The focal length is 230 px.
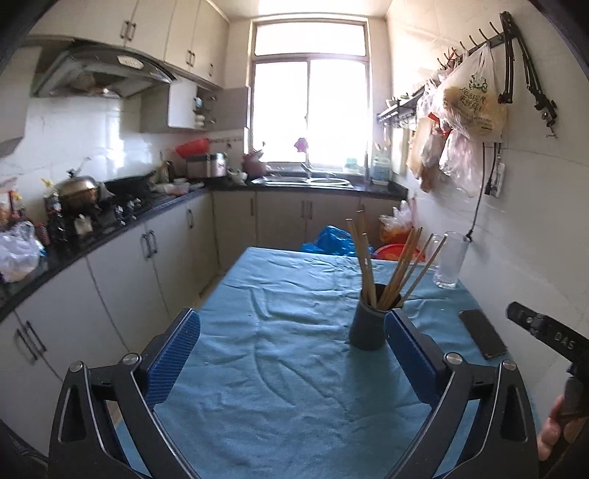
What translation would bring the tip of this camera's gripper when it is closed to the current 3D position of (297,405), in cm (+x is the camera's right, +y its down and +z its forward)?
(0.8, 19.6, 13.9)

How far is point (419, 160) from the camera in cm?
100.2

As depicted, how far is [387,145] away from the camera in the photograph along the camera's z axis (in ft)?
5.449

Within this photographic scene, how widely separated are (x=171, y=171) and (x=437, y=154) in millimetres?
1871

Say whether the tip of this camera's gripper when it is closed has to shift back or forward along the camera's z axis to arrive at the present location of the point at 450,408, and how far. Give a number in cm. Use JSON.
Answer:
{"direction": "back", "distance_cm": 8.9}

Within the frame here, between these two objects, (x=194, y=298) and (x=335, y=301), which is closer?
(x=335, y=301)

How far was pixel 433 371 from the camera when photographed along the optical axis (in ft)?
0.203

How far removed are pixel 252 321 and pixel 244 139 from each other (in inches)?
76.55

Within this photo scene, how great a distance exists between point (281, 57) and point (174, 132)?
1.255m

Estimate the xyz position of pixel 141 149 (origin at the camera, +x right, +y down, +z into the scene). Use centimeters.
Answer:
(-117.5, -74.7, 136.2)

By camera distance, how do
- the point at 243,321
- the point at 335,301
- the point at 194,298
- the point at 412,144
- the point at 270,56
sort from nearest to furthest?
the point at 243,321 < the point at 335,301 < the point at 412,144 < the point at 194,298 < the point at 270,56

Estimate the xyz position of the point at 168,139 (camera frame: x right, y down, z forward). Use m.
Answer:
(-1.115, -0.946, 1.644)

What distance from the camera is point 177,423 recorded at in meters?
0.210

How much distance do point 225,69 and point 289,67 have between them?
636 mm

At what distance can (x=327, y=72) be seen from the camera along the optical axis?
167.8 centimetres

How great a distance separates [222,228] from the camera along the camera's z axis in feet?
5.735

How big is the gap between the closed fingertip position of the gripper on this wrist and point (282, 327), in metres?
0.321

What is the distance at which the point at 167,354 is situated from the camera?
0.077m

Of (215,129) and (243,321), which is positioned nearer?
(243,321)

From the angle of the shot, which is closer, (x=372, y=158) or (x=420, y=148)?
(x=420, y=148)

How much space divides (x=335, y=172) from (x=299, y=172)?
335mm

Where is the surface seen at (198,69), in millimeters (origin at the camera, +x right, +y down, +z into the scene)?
(-747, -1400, 1273)

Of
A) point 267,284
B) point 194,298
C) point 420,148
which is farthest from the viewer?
point 194,298

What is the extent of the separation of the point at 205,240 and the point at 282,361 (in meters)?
1.436

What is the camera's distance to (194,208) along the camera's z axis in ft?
4.631

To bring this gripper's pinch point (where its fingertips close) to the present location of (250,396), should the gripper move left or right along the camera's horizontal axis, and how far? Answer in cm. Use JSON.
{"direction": "left", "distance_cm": 6.2}

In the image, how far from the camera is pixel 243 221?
1696mm
